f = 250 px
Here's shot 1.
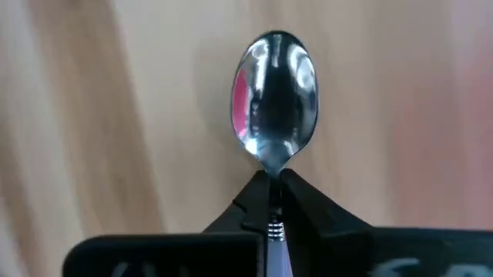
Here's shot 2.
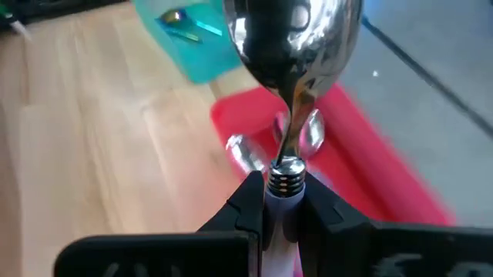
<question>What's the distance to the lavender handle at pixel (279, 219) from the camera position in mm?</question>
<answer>The lavender handle at pixel (279, 219) sits 78mm from the camera.</answer>
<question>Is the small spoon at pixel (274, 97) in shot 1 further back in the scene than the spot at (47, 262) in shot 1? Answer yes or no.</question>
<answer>no</answer>
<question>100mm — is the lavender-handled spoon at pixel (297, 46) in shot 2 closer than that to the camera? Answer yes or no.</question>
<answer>yes</answer>
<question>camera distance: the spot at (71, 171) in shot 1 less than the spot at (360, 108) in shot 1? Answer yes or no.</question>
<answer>no</answer>
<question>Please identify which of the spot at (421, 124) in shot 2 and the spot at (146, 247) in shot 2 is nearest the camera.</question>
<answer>Comparing how far the spot at (421, 124) in shot 2 and the spot at (146, 247) in shot 2 are from the camera, the nearer is the spot at (146, 247) in shot 2.</answer>
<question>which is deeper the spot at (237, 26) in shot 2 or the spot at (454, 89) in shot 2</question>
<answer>Of the spot at (237, 26) in shot 2 and the spot at (454, 89) in shot 2, the more remote from the camera is the spot at (454, 89) in shot 2.</answer>
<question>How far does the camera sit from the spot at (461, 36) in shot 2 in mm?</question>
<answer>The depth of the spot at (461, 36) in shot 2 is 1191mm.</answer>
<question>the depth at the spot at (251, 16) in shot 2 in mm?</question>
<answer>Seen from the camera, the spot at (251, 16) in shot 2 lies at a depth of 63mm.</answer>
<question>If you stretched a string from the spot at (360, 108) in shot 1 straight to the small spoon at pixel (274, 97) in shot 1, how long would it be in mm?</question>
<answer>The actual distance between the spot at (360, 108) in shot 1 and the small spoon at pixel (274, 97) in shot 1 is close to 35mm.</answer>
